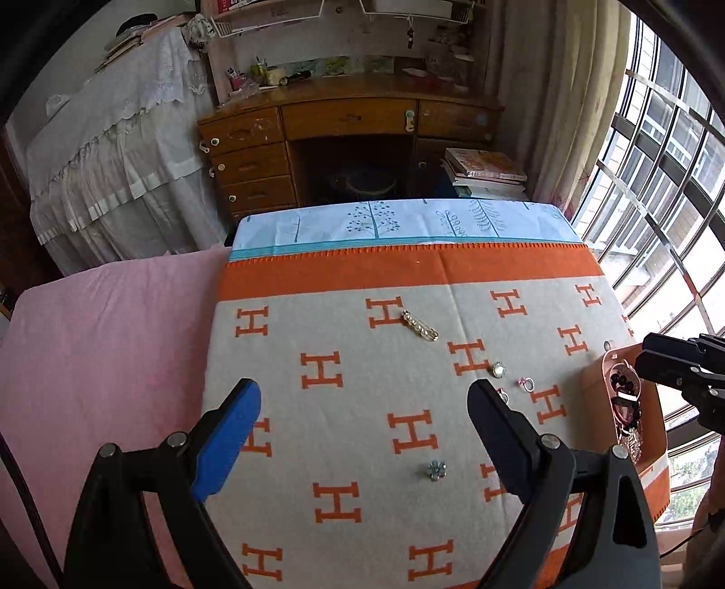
Depth estimate for the surface at (308, 342), please.
[A] 206mm
[B] 533mm
[C] 331mm
[D] 856mm

C

Estimate the distance from the camera to the surface at (187, 437).
[A] 21mm
[B] 70mm
[C] 38mm

B

Camera-to-surface at (474, 299) range?
[A] 200mm
[B] 356mm

B

Let me check the distance from the surface at (474, 299) to the surface at (466, 212).
[A] 289mm
[B] 199mm

B

How far back from the lens is the surface at (466, 212)?
[A] 463mm
[B] 804mm
[C] 1394mm
[D] 2418mm

A

If I'm looking through this camera, how far away is the surface at (318, 382)?
[A] 685mm
[B] 456mm
[C] 202mm
[D] 304mm

D

